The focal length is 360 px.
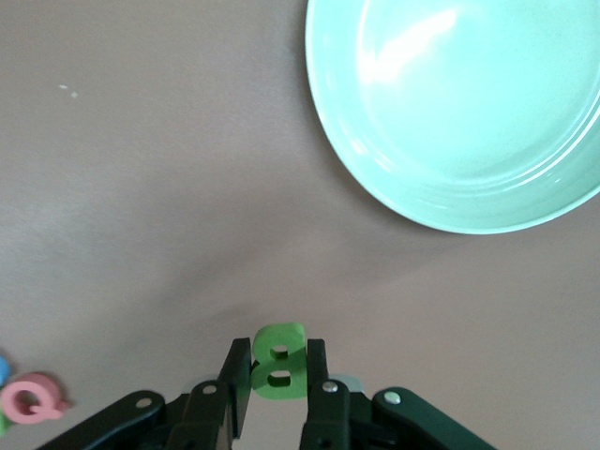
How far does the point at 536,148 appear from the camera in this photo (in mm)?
215

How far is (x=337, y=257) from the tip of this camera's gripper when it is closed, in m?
0.083

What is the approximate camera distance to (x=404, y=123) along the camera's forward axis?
20.9 cm

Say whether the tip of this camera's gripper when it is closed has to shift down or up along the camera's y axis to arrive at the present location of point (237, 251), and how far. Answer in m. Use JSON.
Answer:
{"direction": "up", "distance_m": 0.044}

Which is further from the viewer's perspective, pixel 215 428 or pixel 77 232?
pixel 77 232

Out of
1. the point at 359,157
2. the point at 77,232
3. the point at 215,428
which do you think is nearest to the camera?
the point at 215,428

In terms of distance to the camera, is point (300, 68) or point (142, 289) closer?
point (300, 68)

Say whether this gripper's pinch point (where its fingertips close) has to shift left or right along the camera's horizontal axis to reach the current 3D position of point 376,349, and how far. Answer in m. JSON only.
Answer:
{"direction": "right", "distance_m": 0.061}

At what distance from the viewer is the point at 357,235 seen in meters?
0.226

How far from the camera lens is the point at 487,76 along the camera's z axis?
0.678 ft

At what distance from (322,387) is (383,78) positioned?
0.166 metres

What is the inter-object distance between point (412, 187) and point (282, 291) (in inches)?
4.00

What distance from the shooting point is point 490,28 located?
20.1 cm

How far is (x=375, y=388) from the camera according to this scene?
0.827ft

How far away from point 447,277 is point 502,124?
99 mm

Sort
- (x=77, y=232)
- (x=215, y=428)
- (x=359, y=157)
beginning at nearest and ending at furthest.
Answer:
(x=215, y=428) → (x=359, y=157) → (x=77, y=232)

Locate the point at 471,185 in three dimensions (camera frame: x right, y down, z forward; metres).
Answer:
(0.101, -0.025, 0.217)

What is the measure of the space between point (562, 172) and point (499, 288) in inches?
3.20

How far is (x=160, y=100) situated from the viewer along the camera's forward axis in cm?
20.3

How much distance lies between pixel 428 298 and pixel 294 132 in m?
0.137

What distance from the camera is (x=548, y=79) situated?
0.682ft

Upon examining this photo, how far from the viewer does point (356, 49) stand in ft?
0.652

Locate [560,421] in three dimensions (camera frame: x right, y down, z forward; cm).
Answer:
(19.0, 14.4, 26.6)

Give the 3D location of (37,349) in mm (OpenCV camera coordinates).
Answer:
(-171, 80, 233)

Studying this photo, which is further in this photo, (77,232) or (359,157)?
(77,232)

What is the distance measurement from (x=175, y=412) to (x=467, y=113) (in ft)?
0.683

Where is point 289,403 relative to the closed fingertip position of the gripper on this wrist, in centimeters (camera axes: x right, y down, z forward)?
(0.2, 6.4, 8.7)
